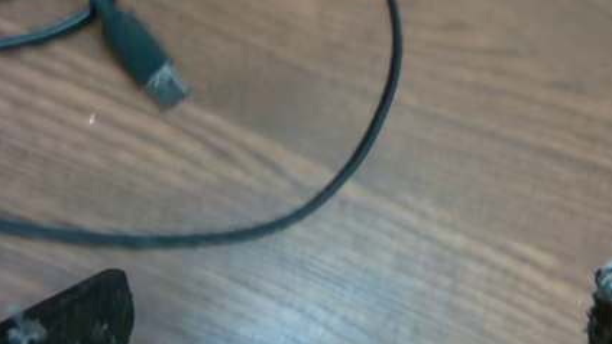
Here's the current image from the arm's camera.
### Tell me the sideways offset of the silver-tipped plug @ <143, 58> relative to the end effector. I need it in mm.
Left 82 millimeters.

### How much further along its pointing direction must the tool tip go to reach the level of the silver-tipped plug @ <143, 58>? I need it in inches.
3.8 inches.

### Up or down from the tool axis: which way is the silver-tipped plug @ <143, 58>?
Up.

